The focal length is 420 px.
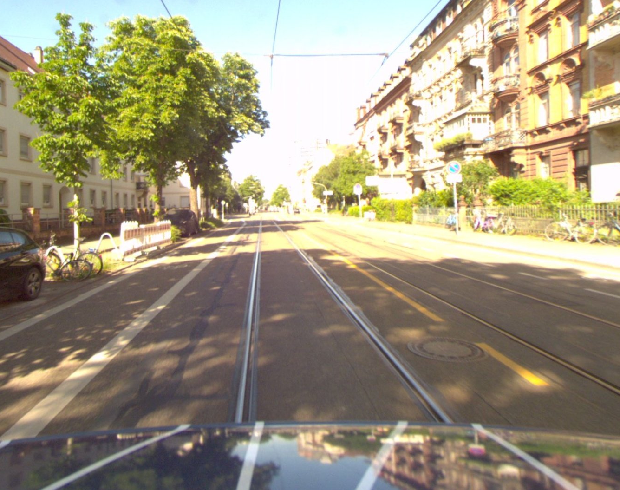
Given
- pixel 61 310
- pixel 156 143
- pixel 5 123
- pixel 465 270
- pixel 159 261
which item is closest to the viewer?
pixel 61 310

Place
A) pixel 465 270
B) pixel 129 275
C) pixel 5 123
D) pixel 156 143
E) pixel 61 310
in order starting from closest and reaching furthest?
1. pixel 61 310
2. pixel 465 270
3. pixel 129 275
4. pixel 156 143
5. pixel 5 123

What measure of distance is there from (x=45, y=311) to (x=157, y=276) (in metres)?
3.54

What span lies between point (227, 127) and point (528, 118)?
65.2 feet

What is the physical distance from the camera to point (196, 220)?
26069mm

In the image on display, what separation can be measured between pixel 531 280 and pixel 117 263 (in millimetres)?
11500

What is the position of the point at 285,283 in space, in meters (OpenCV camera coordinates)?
(-0.60, 0.79, 9.04)

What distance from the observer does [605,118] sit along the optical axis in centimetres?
2080

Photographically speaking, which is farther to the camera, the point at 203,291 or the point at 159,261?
the point at 159,261

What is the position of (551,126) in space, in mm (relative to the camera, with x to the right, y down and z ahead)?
(13709, -6984, 25943)

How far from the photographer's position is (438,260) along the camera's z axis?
40.7 feet

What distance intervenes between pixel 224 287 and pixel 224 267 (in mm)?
3112

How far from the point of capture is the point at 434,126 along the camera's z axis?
42336mm

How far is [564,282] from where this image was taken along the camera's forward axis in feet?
30.0

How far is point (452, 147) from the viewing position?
1347 inches

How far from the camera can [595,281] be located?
9345 mm

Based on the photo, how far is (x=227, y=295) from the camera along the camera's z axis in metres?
8.22

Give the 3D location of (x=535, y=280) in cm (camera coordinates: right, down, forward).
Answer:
(447, 67, 933)

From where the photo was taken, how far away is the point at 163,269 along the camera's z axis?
12.3 m

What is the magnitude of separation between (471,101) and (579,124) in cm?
986

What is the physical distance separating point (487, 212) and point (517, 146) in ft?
32.8

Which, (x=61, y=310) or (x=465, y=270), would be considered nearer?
(x=61, y=310)

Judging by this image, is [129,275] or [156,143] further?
[156,143]
